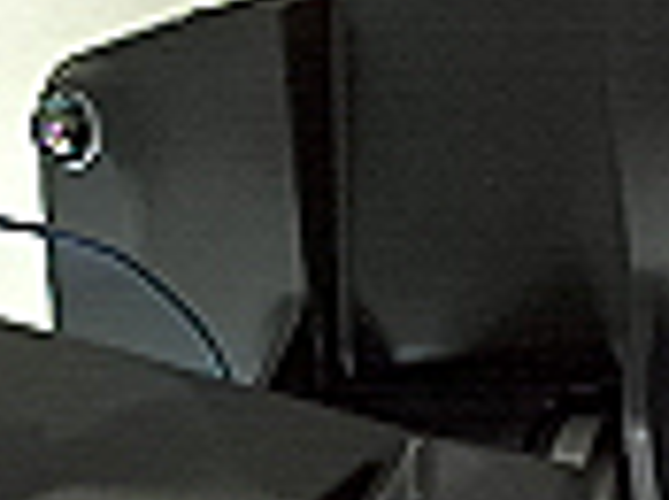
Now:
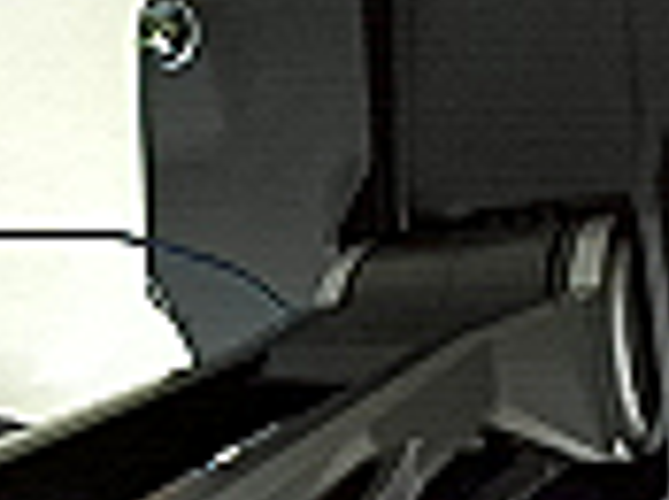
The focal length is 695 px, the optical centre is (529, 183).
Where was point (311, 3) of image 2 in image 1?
[231, 97]
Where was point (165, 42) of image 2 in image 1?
[63, 140]
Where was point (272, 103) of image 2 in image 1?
[190, 215]
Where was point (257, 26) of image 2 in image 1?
[169, 120]
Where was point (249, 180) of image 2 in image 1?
[167, 305]
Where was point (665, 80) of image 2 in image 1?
[661, 233]
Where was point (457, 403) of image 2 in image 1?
out of view
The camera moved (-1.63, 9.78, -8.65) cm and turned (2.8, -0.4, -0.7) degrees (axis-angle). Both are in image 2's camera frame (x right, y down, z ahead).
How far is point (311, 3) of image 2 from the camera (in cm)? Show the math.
In image 1: (231, 97)
Lens distortion: small
With the camera's turn undone = (231, 97) rotated by (-2.8, 0.4, 0.7) degrees = (239, 128)
Disparity in y = 128 - 3 = 125 px
Pixels from centre = 128 - 183 = -55 px
Depth = (focal length · move down - pixels from centre · move ahead) / disparity = (695 · 9.78 - (-55) · (-8.65)) / 125 = (6797.1 - 475.75) / 125 = 6321.35 / 125 = 50.6 cm
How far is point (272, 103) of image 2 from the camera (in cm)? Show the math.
In image 1: (190, 215)
Lens distortion: small
With the camera's turn undone = (190, 215) rotated by (-2.8, 0.4, 0.7) degrees = (194, 245)
Disparity in y = 245 - 103 = 142 px
Pixels from centre = 245 - 183 = 62 px
Depth = (focal length · move down - pixels from centre · move ahead) / disparity = (695 · 9.78 - 62 · (-8.65)) / 142 = (6797.1 - (-536.3)) / 142 = 7333.4 / 142 = 51.6 cm
